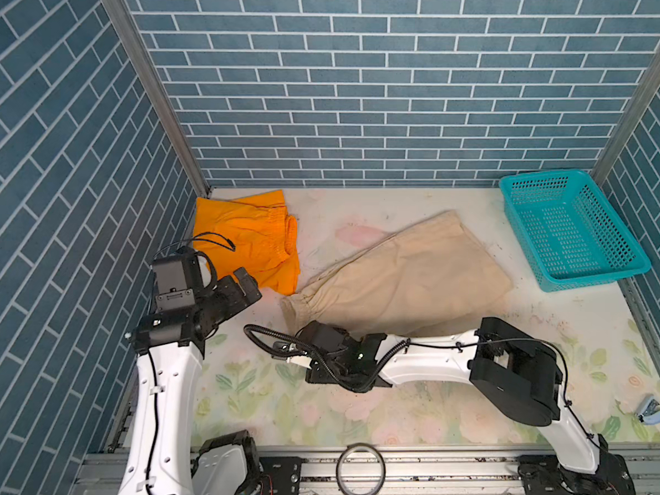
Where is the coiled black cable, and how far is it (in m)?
(383, 460), 0.775 m
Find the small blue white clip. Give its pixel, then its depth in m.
(647, 415), 0.814 m
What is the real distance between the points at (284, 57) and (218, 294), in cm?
58.9
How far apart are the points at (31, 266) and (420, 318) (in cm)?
71.8
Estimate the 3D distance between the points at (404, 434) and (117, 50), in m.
1.016
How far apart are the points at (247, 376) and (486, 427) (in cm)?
50.9
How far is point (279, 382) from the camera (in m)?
0.877
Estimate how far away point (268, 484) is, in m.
0.738
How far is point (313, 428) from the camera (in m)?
0.815
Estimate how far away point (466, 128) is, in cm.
111.9
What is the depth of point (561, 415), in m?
0.548
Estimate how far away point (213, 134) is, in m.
1.139
